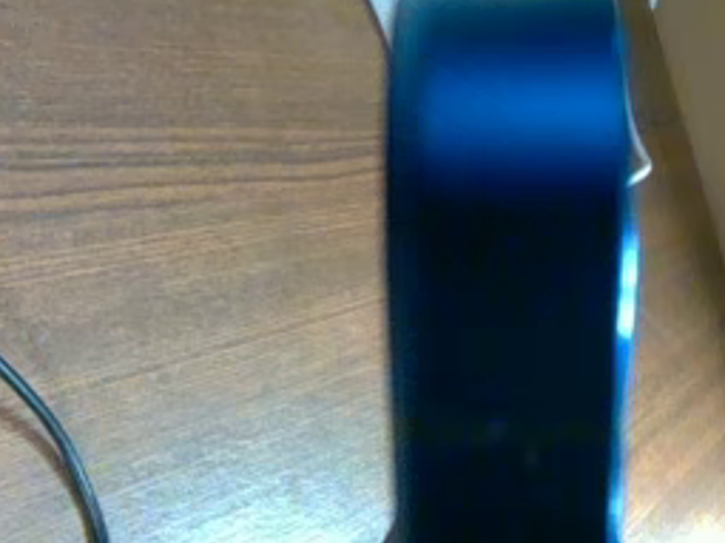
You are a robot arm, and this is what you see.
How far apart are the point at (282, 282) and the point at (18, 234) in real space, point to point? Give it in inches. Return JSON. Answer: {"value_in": 5.1}
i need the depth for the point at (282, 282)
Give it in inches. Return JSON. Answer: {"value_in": 18.4}
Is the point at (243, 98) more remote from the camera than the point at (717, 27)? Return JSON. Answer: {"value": false}
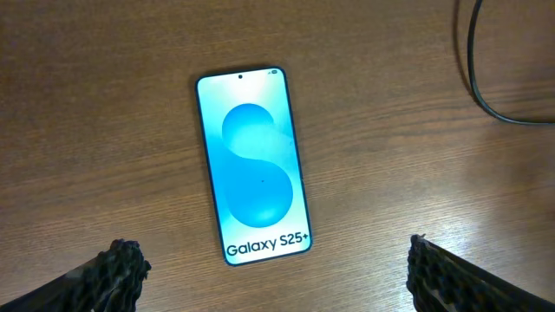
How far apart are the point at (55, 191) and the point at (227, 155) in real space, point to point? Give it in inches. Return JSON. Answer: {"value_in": 5.5}
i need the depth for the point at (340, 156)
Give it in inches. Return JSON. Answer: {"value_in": 9.9}
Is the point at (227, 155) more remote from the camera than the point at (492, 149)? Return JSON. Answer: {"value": false}
